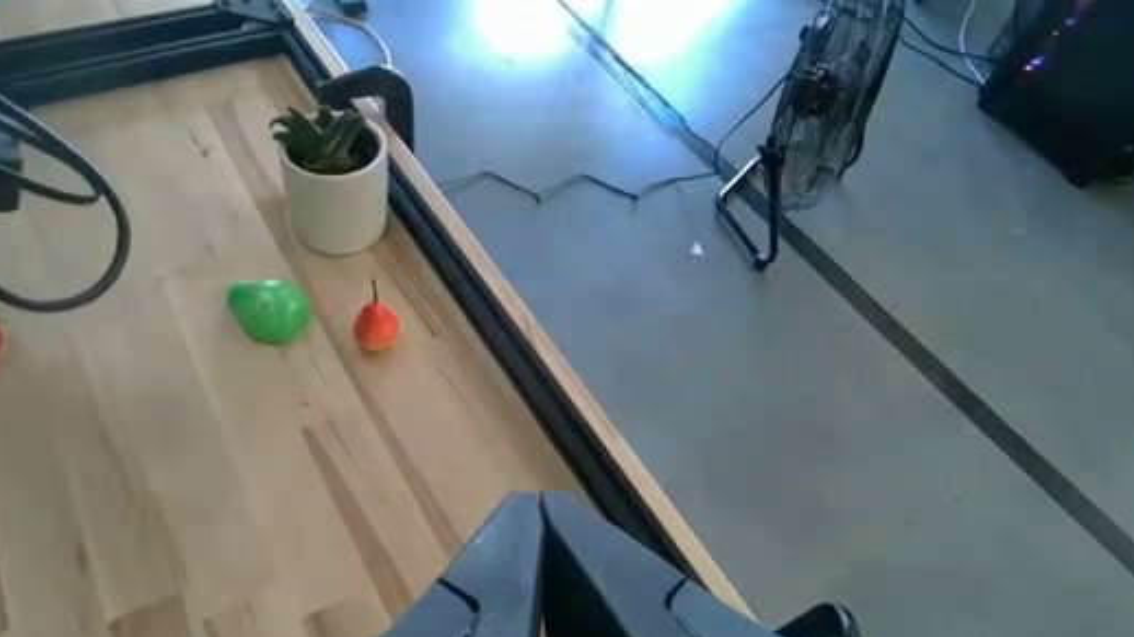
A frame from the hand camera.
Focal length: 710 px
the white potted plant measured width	7.4 cm
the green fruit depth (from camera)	48.1 cm
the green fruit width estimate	5.4 cm
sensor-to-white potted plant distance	48.9 cm
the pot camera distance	49.6 cm
